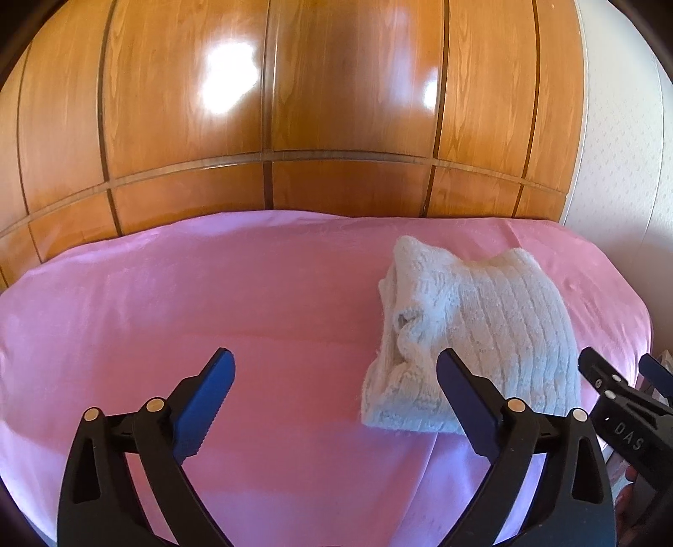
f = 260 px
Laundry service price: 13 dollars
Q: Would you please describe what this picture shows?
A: A folded white knitted item lies on a pink cloth in front of glossy wooden panels, with dark gripper fingers in the foreground.
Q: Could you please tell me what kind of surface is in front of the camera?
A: A fabric-covered surface, like a bed
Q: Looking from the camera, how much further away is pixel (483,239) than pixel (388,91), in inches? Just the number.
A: 3.2
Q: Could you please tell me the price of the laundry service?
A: The laundry service costs 13 dollars.
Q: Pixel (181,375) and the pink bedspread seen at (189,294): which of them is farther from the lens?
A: pink bedspread seen at (189,294)
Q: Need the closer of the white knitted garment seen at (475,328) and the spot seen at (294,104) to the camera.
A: white knitted garment
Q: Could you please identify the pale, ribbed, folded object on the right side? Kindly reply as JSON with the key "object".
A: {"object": "folded knitted garment"}
